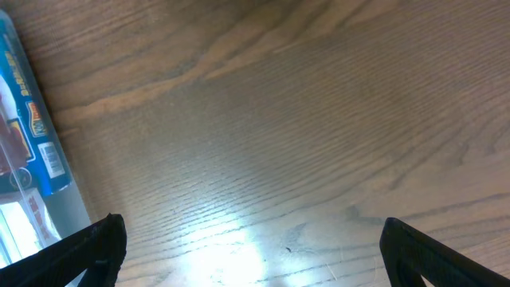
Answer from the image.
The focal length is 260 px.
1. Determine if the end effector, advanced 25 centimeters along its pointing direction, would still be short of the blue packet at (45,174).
no
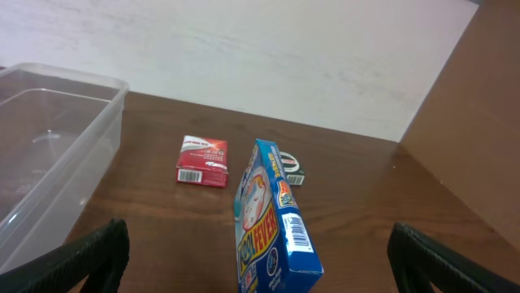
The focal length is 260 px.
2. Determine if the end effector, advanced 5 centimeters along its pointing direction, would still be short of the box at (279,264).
yes
